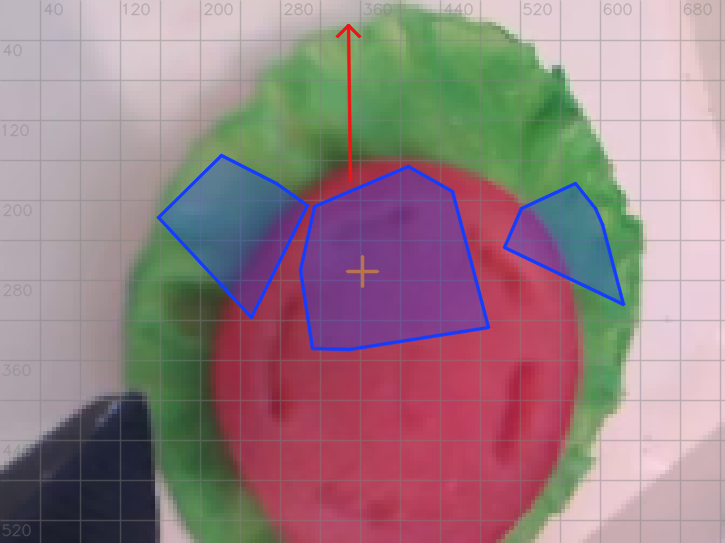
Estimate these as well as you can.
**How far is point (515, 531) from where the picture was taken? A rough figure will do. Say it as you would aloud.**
Twenty-three centimetres

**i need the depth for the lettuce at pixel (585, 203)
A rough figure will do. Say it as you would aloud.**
Twenty-three centimetres

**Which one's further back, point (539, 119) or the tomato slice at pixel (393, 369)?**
Point (539, 119)

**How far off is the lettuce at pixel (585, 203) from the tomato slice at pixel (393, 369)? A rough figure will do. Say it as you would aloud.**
Seven centimetres

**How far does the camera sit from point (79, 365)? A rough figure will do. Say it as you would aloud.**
Nineteen centimetres

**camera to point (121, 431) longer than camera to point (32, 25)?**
No

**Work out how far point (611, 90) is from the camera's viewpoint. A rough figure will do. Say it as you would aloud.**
Twenty-five centimetres

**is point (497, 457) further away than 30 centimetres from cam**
No

